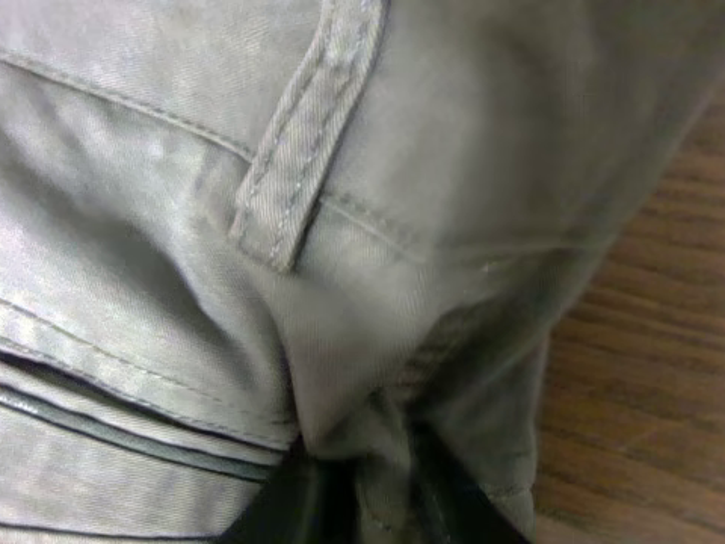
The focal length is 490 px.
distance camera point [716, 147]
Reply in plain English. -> In camera coordinates, point [716, 147] has a depth of 100 millimeters.
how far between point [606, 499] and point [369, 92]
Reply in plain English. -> Between point [606, 499] and point [369, 92], the distance is 107 millimeters.
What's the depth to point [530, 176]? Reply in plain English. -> From the lens, point [530, 176] is about 113 millimeters away.
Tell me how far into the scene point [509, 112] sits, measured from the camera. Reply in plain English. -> Seen from the camera, point [509, 112] lies at a depth of 113 millimeters.
